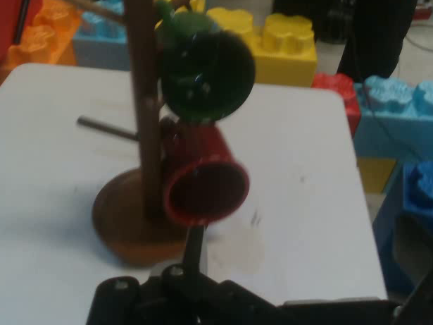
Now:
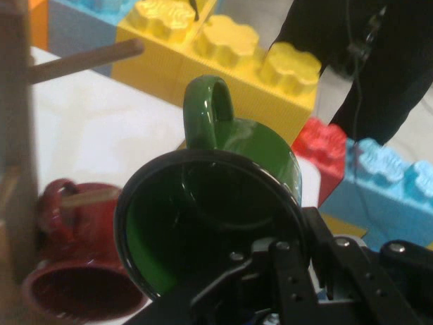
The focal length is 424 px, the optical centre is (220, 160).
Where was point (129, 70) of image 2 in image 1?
hidden
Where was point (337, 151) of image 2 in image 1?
[348, 94]
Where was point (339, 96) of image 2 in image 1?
[334, 60]
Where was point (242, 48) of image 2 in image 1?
[242, 27]
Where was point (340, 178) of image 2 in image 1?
[358, 116]
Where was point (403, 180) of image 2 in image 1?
[413, 102]
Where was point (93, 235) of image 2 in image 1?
[201, 147]
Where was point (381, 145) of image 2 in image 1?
[385, 78]
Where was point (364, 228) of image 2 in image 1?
[392, 159]
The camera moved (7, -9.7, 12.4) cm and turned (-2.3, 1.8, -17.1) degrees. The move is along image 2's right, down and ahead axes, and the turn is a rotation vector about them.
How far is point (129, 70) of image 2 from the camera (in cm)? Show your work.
In image 1: hidden, so can't triangulate
Depth ≈ 93.5 cm
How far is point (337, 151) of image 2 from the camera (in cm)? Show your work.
In image 1: (348, 94)
Lens distortion: small
Corrected for the turn = (348, 94) rotated by (2.3, -1.8, 17.1) degrees = (351, 116)
Disparity in y = 116 - 151 = -35 px
Pixels from centre = 116 - 160 = -44 px
Depth = (focal length * move down - pixels from centre * move ahead) / disparity = (424 * (-9.7) - (-44) * 12.4) / (-35) = (-4112.8 - (-545.6)) / (-35) = -3567.2 / (-35) = 101.9 cm
